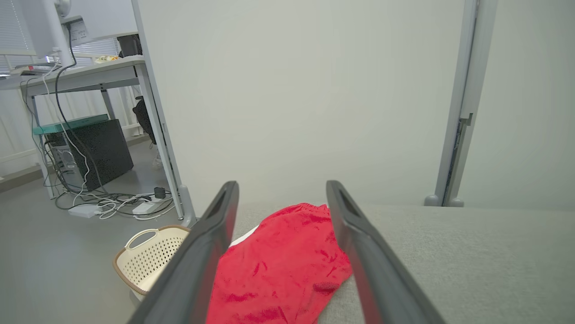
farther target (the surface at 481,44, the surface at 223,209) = surface at 481,44
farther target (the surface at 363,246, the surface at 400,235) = surface at 400,235
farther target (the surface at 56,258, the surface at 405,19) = surface at 56,258
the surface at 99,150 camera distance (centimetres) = 163
